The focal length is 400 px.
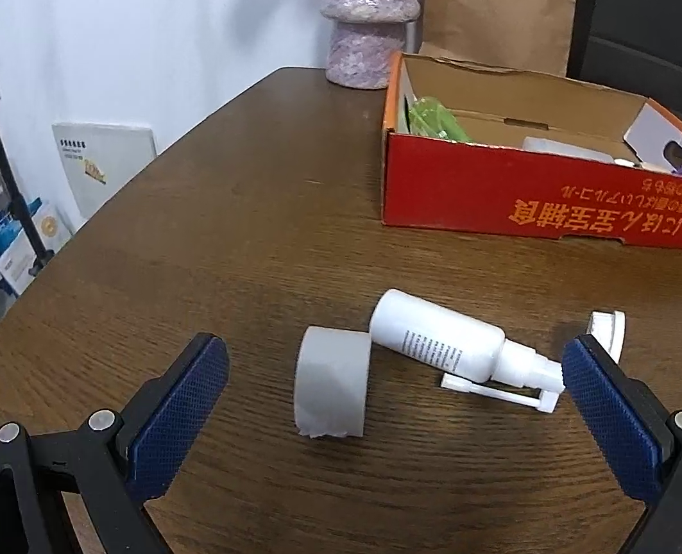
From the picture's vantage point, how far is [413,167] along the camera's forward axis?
0.744 ft

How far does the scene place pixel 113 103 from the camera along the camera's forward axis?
0.721 meters

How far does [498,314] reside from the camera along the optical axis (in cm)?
20.8

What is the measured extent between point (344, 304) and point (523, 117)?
335 mm

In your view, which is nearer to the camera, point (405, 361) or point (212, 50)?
point (405, 361)

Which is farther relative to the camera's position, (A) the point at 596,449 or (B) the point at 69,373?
(B) the point at 69,373

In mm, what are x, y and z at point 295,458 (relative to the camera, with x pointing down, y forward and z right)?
(77, 155, -21)

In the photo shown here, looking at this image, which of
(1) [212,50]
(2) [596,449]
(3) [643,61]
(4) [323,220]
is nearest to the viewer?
(2) [596,449]

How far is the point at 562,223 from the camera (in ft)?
0.783

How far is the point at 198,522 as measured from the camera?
132mm

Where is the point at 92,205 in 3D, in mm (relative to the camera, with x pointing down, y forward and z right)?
(-175, 974, -732)

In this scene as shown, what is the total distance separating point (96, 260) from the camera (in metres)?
0.240

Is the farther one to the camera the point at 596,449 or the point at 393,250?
the point at 393,250

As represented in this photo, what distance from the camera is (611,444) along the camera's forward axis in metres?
0.069

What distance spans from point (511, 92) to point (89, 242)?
0.438m

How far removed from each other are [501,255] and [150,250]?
0.768 feet

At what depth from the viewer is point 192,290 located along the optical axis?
0.734 ft

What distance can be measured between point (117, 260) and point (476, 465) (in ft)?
0.799

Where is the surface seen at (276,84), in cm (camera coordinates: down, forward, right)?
(-25.7, 48.7, -9.4)

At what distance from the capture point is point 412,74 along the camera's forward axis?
0.380 metres

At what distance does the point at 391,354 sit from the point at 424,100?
0.226m

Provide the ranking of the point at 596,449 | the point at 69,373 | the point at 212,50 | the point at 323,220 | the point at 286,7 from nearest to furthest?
the point at 596,449 → the point at 69,373 → the point at 323,220 → the point at 286,7 → the point at 212,50

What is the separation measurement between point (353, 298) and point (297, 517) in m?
0.122
